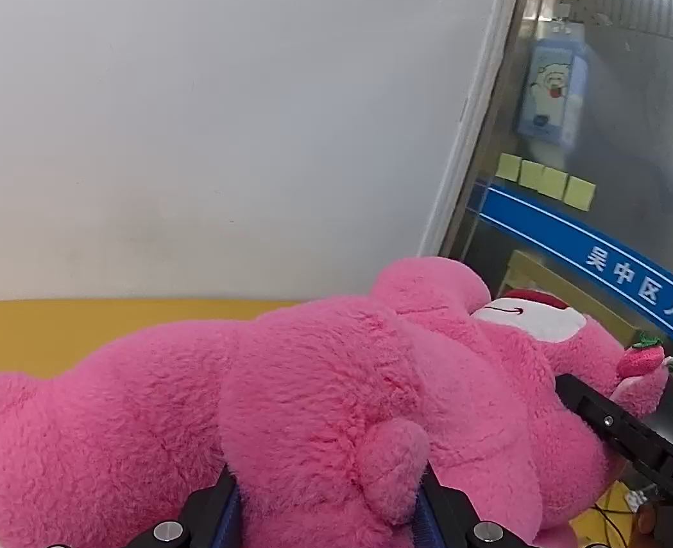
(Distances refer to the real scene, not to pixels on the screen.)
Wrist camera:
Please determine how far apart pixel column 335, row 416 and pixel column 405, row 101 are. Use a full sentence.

The distance of pixel column 335, row 416 from pixel column 405, row 101 is about 97.6 centimeters.

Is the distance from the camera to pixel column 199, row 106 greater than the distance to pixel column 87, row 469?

yes

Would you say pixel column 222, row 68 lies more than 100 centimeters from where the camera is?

no

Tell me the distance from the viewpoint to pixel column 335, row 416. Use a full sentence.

The distance between the lens and pixel column 335, row 416 is 10.3 centimeters.

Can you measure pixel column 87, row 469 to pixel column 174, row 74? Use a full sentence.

The Euclidean distance from pixel column 87, row 469 to pixel column 174, row 74 measures 78.4 centimeters.

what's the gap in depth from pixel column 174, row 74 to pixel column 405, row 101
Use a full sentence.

The depth gap between pixel column 174, row 74 and the farther pixel column 405, row 101 is 25.9 centimeters.

